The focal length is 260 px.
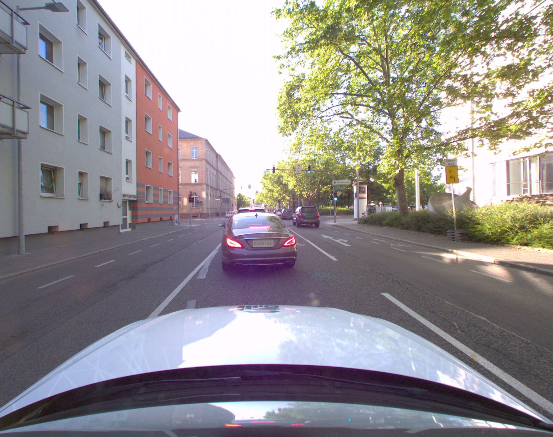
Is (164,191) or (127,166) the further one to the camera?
(164,191)

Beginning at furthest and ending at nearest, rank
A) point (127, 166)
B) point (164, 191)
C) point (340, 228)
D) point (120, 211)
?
point (164, 191)
point (340, 228)
point (127, 166)
point (120, 211)

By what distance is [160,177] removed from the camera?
71.4 ft

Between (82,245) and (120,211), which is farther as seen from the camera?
(120,211)

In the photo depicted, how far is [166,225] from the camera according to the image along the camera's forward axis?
77.3 ft

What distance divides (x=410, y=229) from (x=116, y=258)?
1527cm

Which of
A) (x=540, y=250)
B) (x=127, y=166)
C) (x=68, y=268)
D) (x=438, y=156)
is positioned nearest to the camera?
(x=68, y=268)

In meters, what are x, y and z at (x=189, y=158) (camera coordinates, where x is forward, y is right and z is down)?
(43.04, -15.32, -10.16)

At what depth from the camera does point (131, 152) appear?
16.8 metres

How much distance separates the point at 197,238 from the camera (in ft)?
46.0

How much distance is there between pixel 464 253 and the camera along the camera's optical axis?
9173 millimetres

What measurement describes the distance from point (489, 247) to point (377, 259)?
16.0ft

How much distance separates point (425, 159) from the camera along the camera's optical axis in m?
20.1

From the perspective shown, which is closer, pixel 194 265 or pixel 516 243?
pixel 194 265

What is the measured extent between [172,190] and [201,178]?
1906cm

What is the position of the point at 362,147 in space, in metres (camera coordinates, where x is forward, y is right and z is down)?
(20.43, 6.47, -5.47)

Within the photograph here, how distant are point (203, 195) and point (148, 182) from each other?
24339mm

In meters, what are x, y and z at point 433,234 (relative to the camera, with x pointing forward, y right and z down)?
(13.81, 7.77, 0.78)

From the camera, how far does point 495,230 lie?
10.3 meters

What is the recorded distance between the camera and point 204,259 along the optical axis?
7.95m

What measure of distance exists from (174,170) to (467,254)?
24248 millimetres

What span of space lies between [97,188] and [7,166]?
4858 millimetres

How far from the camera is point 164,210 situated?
22.6m
